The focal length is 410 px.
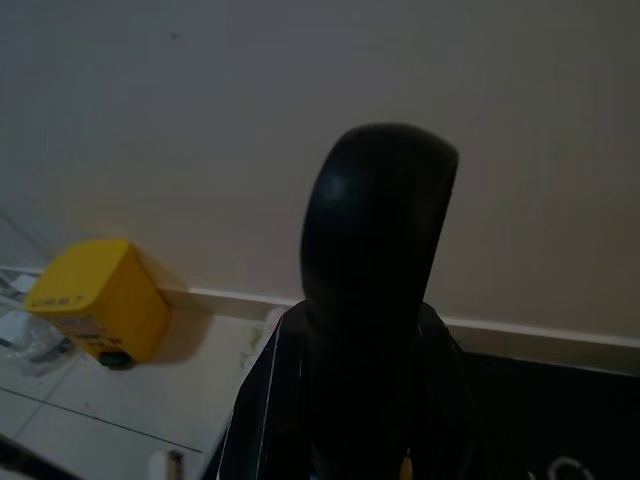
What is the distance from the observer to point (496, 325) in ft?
2.299

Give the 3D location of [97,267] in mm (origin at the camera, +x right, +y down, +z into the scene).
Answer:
(-471, 70, 872)

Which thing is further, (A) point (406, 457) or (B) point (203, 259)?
(B) point (203, 259)

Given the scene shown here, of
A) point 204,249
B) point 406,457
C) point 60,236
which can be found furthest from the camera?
point 60,236

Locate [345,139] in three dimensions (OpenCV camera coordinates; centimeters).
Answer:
(0.5, -1.6, 6.9)

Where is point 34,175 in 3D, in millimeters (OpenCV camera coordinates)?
(-591, -123, 851)

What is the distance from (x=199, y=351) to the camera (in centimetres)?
91.7

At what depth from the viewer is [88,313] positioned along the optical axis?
820mm

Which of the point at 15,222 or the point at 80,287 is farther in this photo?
the point at 15,222

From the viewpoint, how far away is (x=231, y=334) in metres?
0.926

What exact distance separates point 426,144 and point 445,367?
0.038m

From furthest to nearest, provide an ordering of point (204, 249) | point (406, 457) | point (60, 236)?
point (60, 236) → point (204, 249) → point (406, 457)

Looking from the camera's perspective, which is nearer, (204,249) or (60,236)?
(204,249)

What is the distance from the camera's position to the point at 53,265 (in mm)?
927

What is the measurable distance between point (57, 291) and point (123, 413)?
0.959 ft

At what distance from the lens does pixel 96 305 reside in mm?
821

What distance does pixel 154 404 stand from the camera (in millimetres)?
854

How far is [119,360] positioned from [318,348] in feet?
3.267

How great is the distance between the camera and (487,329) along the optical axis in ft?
2.312

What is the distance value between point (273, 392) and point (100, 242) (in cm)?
99.4

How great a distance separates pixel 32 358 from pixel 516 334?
108.6 centimetres

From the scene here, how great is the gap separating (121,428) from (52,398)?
0.222m

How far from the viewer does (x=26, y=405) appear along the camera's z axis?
0.929 meters
